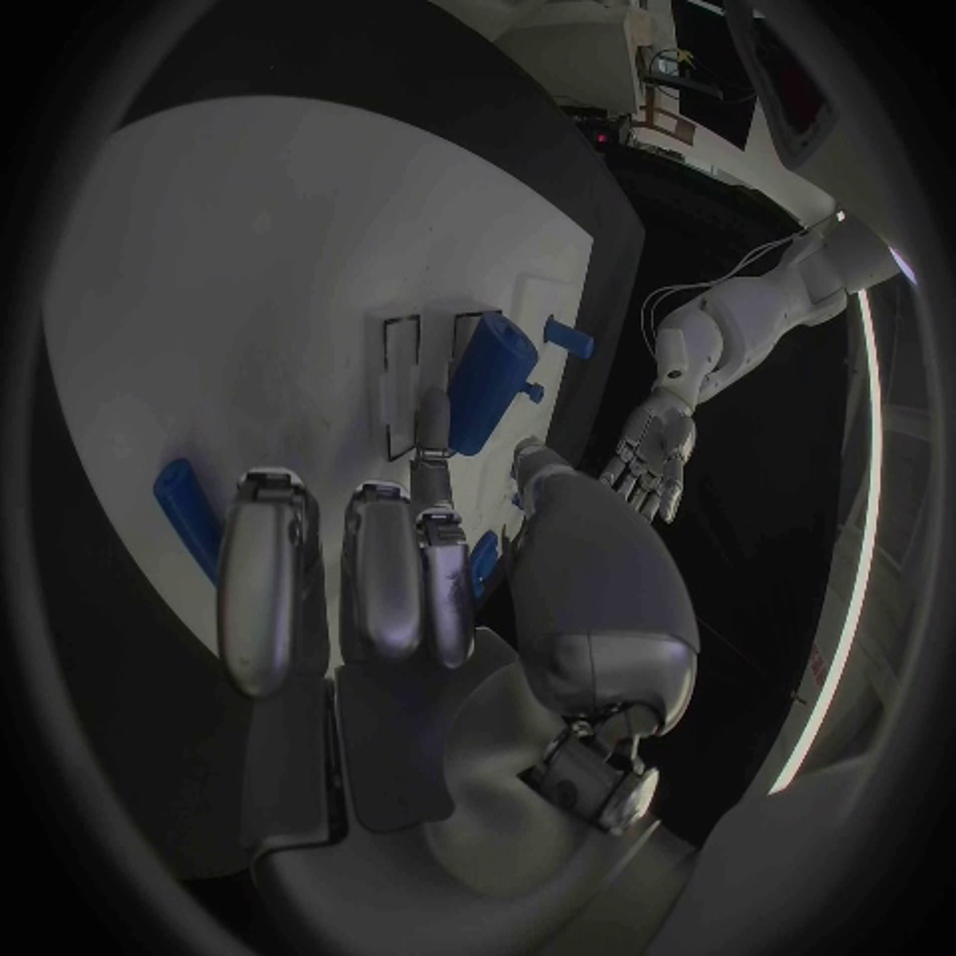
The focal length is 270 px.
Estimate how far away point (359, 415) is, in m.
0.108
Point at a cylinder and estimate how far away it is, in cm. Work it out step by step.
Pixel: (498, 357)
Opposite edges: (457, 371), (512, 399)
Size in pixels = √((512 - 457)² + (399 - 371)²) = 62 px
Actual size ≈ 3.0 cm
Distance from the camera = focal length × actual size / size in pixels = 270 × 3.0 / 62 = 13.1 cm
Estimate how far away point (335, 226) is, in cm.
6.8
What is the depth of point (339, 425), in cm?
10.3
